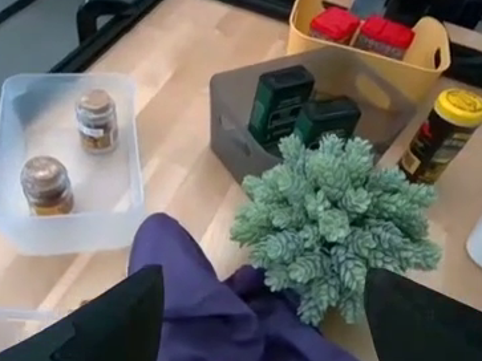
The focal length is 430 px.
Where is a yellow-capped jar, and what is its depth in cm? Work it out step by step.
Position in the image: (444, 134)
Endpoints: (425, 122), (460, 150)
Size in pixels = sqrt((460 - 425)^2 + (150 - 122)^2) = 45 px
Real size ≈ 4.7 cm
Depth = focal length * real size / size in pixels = 430 * 4.7 / 45 = 44.9 cm
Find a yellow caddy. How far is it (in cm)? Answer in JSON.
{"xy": [433, 49], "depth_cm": 58.2}
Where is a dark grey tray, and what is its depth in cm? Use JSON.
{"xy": [231, 109], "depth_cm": 42.6}
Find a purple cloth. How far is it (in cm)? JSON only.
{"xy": [231, 341], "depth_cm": 30.6}
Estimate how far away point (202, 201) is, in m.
0.450
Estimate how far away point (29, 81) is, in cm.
43.8
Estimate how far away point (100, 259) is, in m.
0.391
